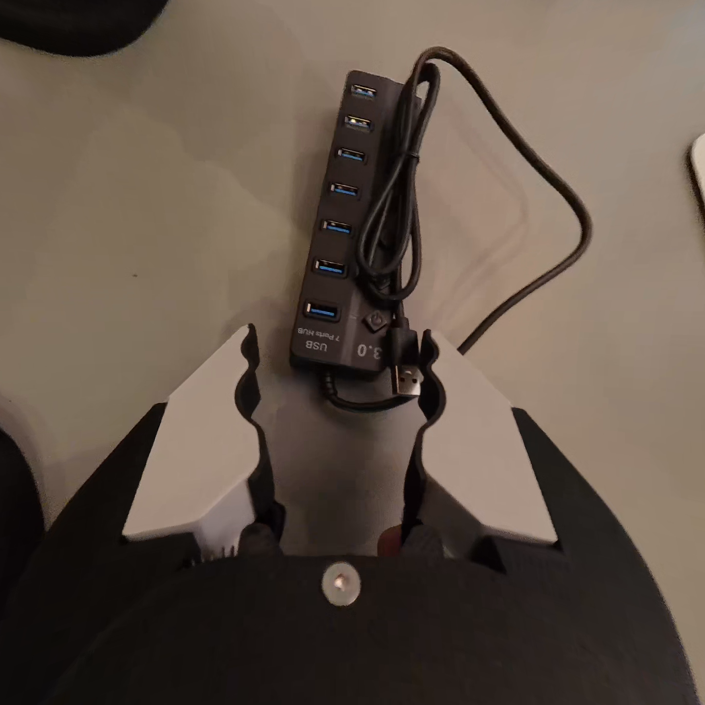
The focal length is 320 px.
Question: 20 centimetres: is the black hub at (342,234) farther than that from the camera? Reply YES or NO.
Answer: NO

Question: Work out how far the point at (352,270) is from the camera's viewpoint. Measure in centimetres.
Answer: Approximately 15.3 centimetres.

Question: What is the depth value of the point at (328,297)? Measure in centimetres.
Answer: It's roughly 14.8 centimetres from the lens.

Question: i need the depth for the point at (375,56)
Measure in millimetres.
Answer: 224 millimetres.

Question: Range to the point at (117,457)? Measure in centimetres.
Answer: Roughly 7.1 centimetres from the viewpoint.

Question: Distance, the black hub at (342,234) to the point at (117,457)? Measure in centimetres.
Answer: Close to 12.6 centimetres.

